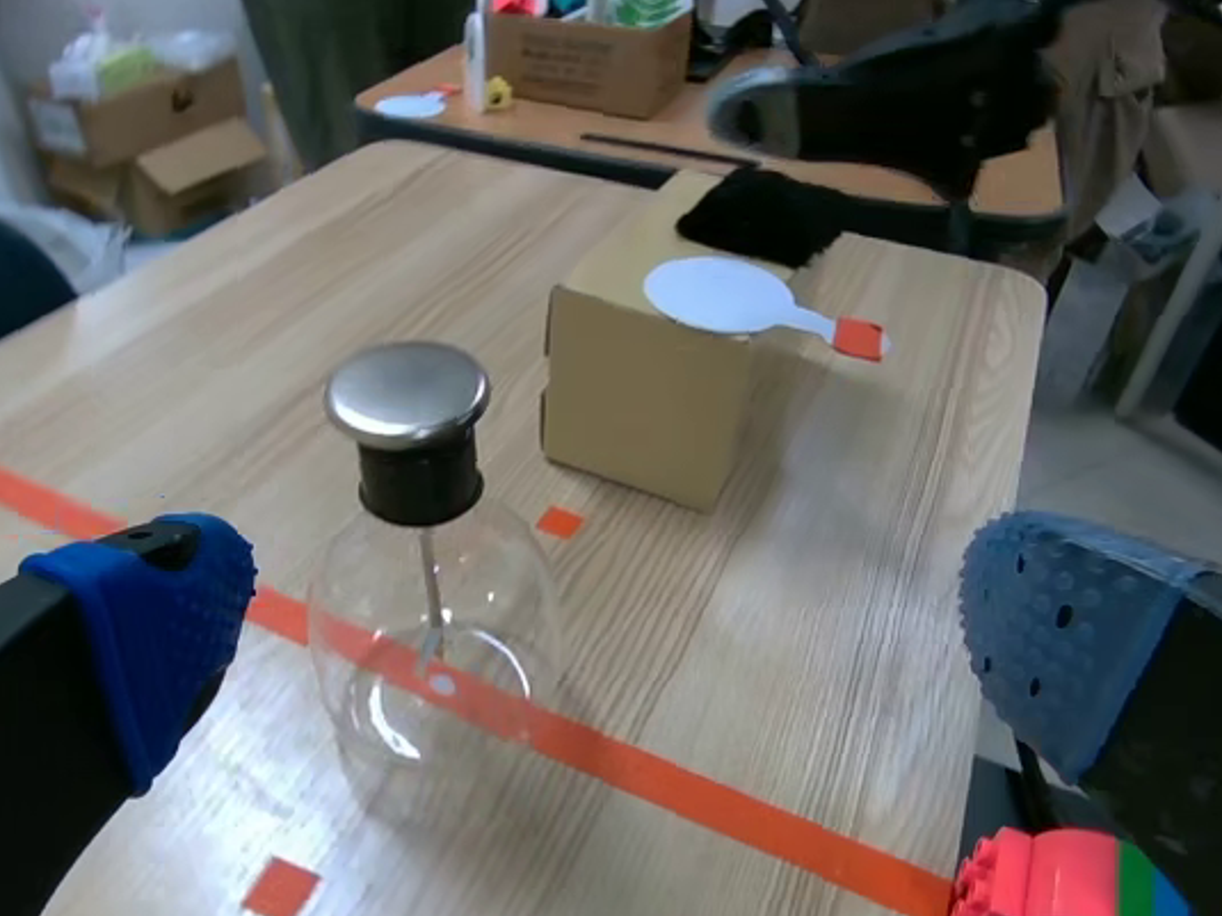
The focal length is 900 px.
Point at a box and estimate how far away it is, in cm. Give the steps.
Location: (613, 69)
Edge pixels: (487, 66), (686, 66)
Span in pixels = 686 - 487 = 199 px
Physical span ≈ 20.9 cm
Depth = focal length · physical span / span in pixels = 900 · 20.9 / 199 = 94.5 cm
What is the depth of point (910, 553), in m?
0.443
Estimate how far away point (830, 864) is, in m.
0.321
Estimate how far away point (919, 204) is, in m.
0.735
